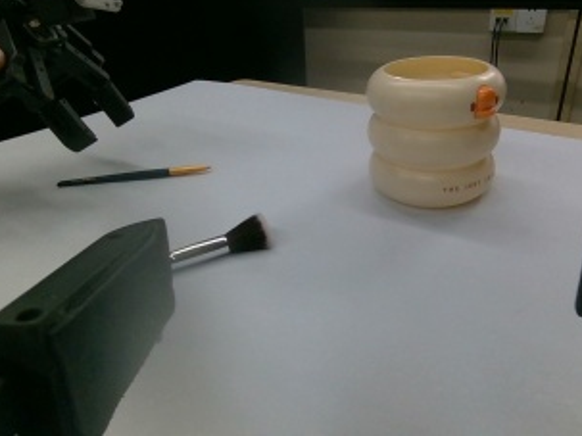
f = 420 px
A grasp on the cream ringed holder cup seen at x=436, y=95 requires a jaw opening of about 10 cm.
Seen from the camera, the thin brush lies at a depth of 29 cm.
